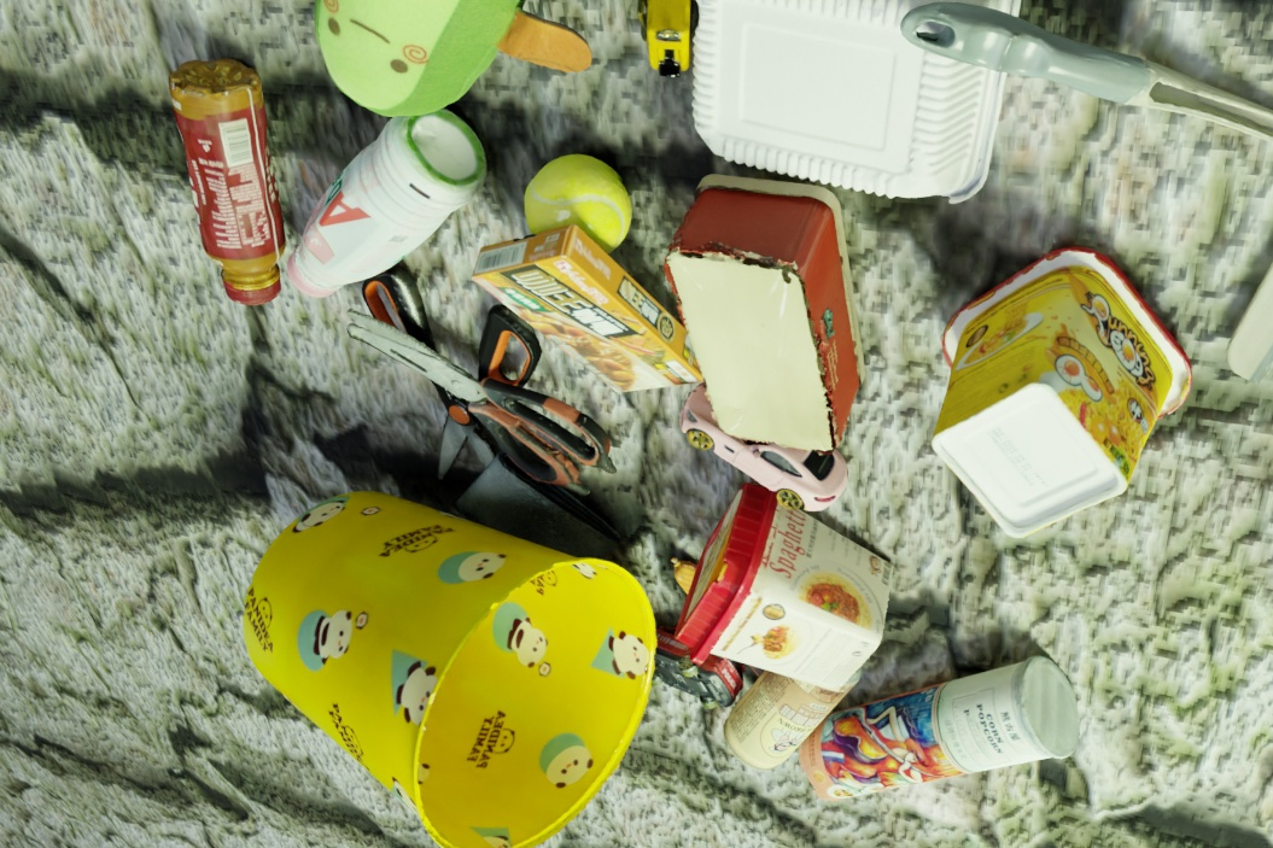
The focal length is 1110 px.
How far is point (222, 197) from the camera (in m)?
0.768
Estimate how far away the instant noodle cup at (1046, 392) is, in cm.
60.0
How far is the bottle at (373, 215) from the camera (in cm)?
75.5
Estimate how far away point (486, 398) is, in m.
0.819
